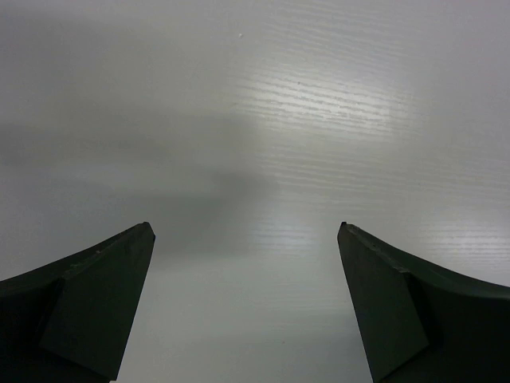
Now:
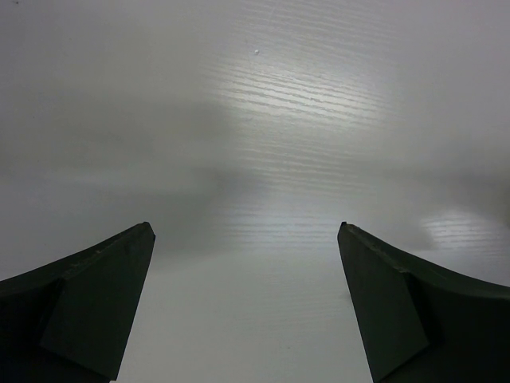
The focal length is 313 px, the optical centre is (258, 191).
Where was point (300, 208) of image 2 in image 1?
[312, 213]
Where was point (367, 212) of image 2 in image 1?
[382, 220]
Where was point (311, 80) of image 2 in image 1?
[325, 86]
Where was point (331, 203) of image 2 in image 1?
[344, 209]
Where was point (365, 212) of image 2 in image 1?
[380, 220]
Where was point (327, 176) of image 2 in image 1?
[341, 182]
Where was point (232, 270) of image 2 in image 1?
[243, 272]
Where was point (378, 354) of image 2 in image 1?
on the gripper
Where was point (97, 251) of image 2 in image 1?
on the gripper
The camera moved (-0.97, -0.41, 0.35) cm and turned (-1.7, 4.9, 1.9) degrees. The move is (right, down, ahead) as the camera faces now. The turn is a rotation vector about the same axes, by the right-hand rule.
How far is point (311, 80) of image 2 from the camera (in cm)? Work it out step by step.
In image 1: (325, 86)
Lens distortion: small
Corrected for the turn = (325, 86) rotated by (1.7, -4.9, -1.9) degrees = (294, 75)
Disparity in x = 294 − 311 = -17 px
Pixels from centre = 294 − 258 = 36 px
Depth = (focal length × move right − pixels from centre × move ahead) ÷ disparity = (313 × (-0.97) − 36 × 0.35) ÷ (-17) = (-303.61 − 12.6) ÷ (-17) = -316.21 ÷ (-17) = 18.6 cm
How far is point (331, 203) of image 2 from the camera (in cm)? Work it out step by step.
In image 1: (344, 209)
Lens distortion: small
Corrected for the turn = (344, 209) rotated by (1.7, -4.9, -1.9) degrees = (316, 197)
Disparity in x = 316 − 331 = -15 px
Pixels from centre = 316 − 258 = 58 px
Depth = (focal length × move right − pixels from centre × move ahead) ÷ disparity = (313 × (-0.97) − 58 × 0.35) ÷ (-15) = (-303.61 − 20.3) ÷ (-15) = -323.91 ÷ (-15) = 21.6 cm
